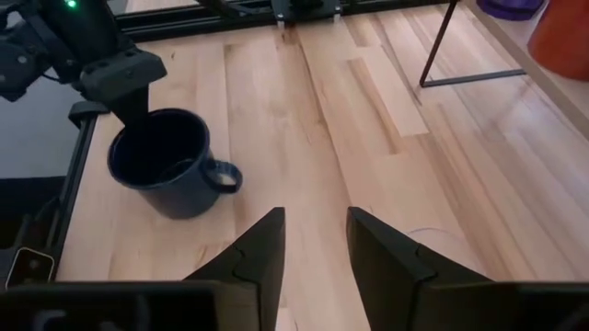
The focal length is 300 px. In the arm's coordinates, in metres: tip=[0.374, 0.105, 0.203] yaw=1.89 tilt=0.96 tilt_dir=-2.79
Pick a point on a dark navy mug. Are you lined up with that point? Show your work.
Dark navy mug: pixel (170, 160)
Going straight down, the gripper lands at: (316, 314)
Gap right in the image ~ -0.173 m
Gap up in the image ~ 0.170 m
Image right, in the arm's axes = (cos(yaw), sin(yaw)) = (cos(1.89), sin(1.89)) = (-0.314, 0.949)
Image up, in the arm's axes = (-sin(yaw), cos(yaw)) = (-0.949, -0.314)
Move = gap right * image right + gap up * image up = -0.173 * (-0.314, 0.949) + 0.170 * (-0.949, -0.314) = (-0.107, -0.218) m
Goal = tip + move = (0.374, 0.105) + (-0.107, -0.218) = (0.267, -0.113) m
Length of the move = sqrt((-0.107)**2 + (-0.218)**2) = 0.243 m
Lined up (within 0.02 m)? 0.243 >= 0.02, so no
